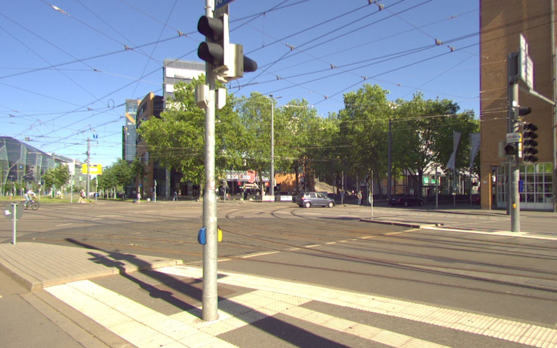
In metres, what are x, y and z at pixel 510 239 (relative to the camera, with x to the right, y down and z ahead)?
(6.92, 1.89, 10.84)

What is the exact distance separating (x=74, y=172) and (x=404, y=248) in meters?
85.0

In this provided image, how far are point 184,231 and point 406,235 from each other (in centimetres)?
804

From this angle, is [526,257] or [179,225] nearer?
[526,257]

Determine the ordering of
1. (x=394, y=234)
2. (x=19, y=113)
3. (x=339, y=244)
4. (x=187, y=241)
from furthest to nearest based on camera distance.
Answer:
(x=19, y=113), (x=394, y=234), (x=187, y=241), (x=339, y=244)

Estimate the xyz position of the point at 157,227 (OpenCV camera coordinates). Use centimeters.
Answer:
(-519, 223, 1636)

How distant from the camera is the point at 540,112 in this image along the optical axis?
2923 cm

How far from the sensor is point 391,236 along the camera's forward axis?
12.3 meters

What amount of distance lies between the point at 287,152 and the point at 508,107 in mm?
42087

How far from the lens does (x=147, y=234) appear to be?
13180 millimetres

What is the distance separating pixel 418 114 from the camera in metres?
62.9

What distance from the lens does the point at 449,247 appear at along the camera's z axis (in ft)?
31.1

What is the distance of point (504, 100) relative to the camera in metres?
31.1

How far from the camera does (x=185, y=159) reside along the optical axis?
61.2m

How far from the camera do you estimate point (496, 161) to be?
103ft

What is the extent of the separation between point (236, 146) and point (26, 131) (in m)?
39.5

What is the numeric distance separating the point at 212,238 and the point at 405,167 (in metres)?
40.2

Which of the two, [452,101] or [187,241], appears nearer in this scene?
[187,241]

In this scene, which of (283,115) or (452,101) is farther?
(283,115)

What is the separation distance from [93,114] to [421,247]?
1842cm

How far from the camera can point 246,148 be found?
6741cm

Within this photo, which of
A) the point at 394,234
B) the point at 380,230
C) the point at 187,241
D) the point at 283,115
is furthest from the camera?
the point at 283,115

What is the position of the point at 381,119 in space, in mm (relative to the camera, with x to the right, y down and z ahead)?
(16905, -8703, 61054)
